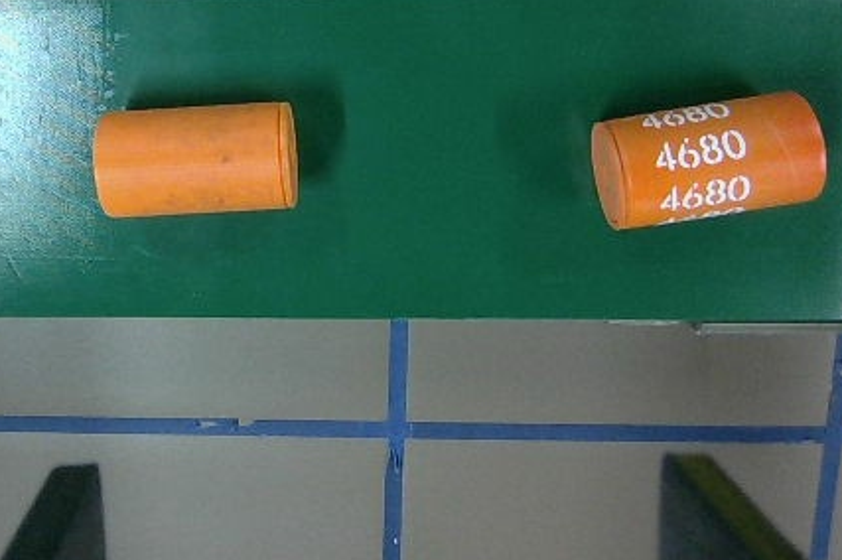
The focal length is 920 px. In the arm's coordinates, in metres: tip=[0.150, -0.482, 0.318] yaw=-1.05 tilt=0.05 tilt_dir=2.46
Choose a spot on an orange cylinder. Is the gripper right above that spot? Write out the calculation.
Orange cylinder: pixel (748, 154)
Where the gripper would land: (359, 205)
Gap right in the image ≈ 0.157 m
Gap up in the image ≈ 0.025 m
Image right, in the arm's axes = (cos(yaw), sin(yaw)) = (cos(-1.05), sin(-1.05)) = (0.498, -0.867)
Image up, in the arm's axes = (-sin(yaw), cos(yaw)) = (0.867, 0.498)
Move = gap right × image right + gap up × image up = 0.157 × (0.498, -0.867) + 0.025 × (0.867, 0.498) = (0.100, -0.124) m
Goal = tip + move = (0.150, -0.482) + (0.100, -0.124) = (0.250, -0.606) m
Distance to move = √(0.100² + (-0.124)²) = 0.159 m
Lined up (within 0.02 m)? 0.159 ≥ 0.02, so no
